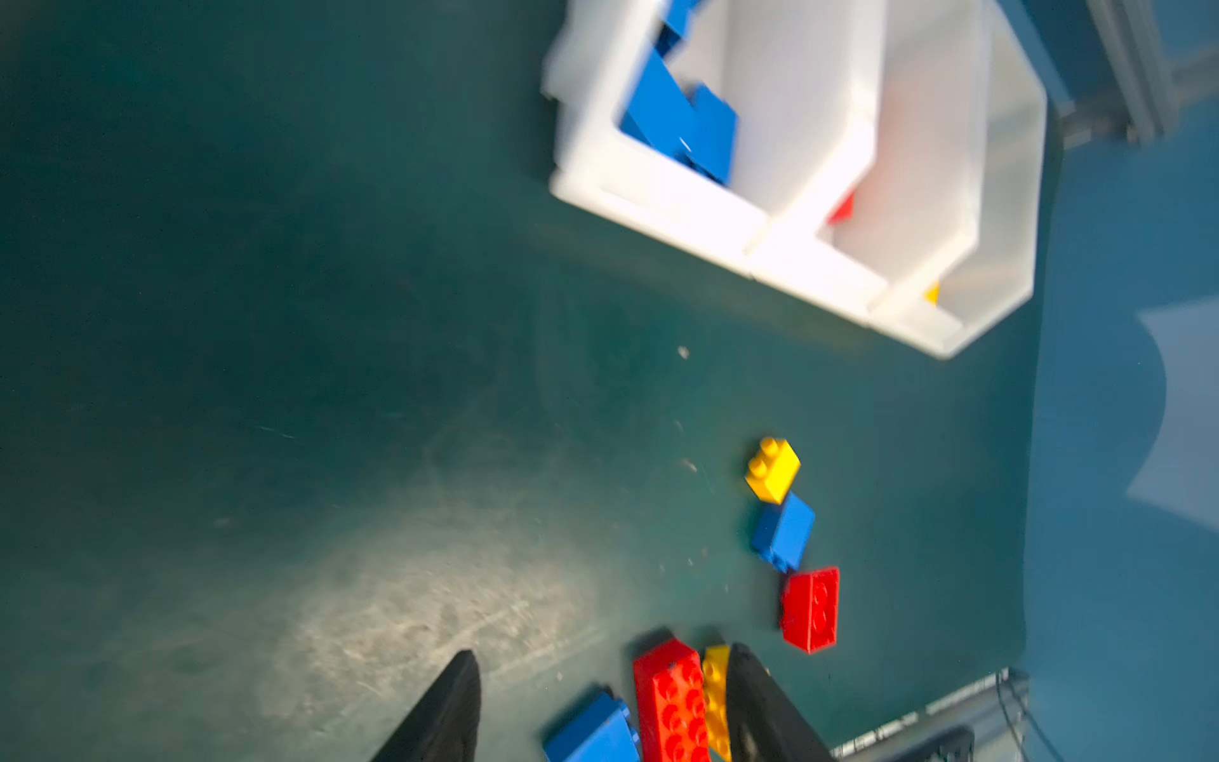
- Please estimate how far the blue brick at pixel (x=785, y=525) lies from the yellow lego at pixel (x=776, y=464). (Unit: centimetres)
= 3.8
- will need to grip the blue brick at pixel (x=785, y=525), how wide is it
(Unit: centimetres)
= 3.5
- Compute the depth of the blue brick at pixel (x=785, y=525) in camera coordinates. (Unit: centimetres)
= 27.0
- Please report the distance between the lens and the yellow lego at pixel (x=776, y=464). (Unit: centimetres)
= 26.3
